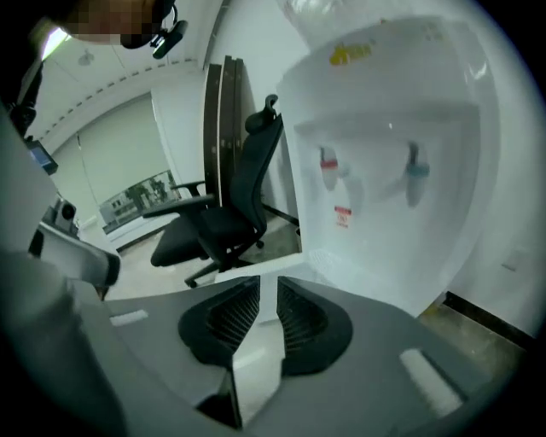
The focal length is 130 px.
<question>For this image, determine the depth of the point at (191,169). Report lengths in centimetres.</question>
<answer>185.0 centimetres</answer>
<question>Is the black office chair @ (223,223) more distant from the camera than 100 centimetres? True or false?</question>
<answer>false</answer>
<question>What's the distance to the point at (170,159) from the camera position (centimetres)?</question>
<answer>165.4 centimetres</answer>
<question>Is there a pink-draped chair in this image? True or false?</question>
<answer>false</answer>
